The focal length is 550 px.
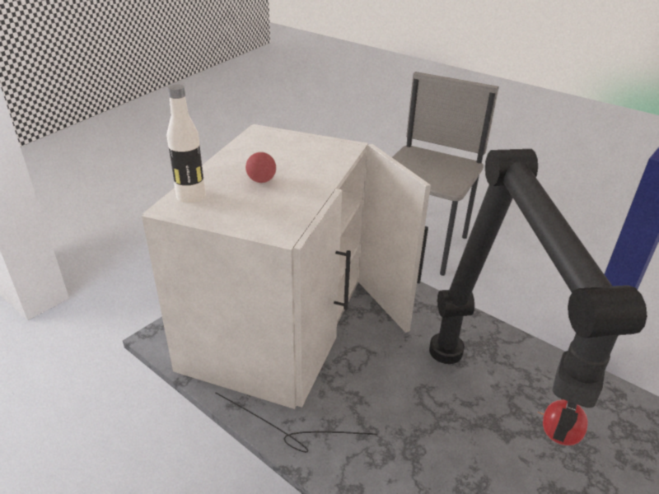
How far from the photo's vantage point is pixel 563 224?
2.716ft

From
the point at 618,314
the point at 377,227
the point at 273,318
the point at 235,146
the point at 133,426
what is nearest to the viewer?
the point at 618,314

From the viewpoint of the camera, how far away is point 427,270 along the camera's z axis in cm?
280.9

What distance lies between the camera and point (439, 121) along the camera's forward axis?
279.0cm

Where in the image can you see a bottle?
(184, 149)

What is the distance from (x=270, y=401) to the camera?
1.274m

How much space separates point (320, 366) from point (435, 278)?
1.513 meters

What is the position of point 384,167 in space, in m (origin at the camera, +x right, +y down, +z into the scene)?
(0.133, -0.193, 1.345)

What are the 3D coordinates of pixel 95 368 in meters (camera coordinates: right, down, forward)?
(-0.944, 0.489, 2.225)

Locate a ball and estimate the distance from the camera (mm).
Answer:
(260,167), 1164 mm

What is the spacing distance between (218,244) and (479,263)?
21.18 inches

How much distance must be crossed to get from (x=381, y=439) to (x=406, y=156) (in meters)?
1.879

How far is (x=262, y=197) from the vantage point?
1.159 meters

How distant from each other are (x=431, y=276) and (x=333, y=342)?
4.728 feet

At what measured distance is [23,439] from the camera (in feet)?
6.396

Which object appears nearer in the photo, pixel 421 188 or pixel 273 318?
pixel 273 318

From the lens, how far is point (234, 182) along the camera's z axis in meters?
1.209

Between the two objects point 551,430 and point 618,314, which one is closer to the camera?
point 618,314

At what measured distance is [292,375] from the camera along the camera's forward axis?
1197 millimetres
